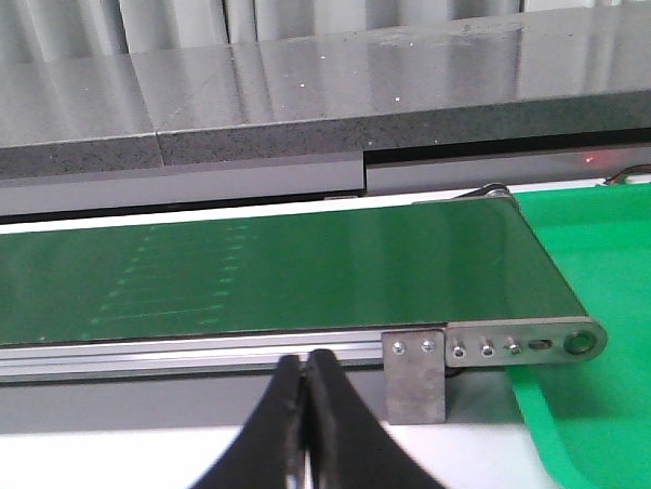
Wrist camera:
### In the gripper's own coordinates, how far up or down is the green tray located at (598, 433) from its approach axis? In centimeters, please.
down 12.9 centimeters

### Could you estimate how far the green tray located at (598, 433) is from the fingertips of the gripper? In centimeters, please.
25.2 centimeters

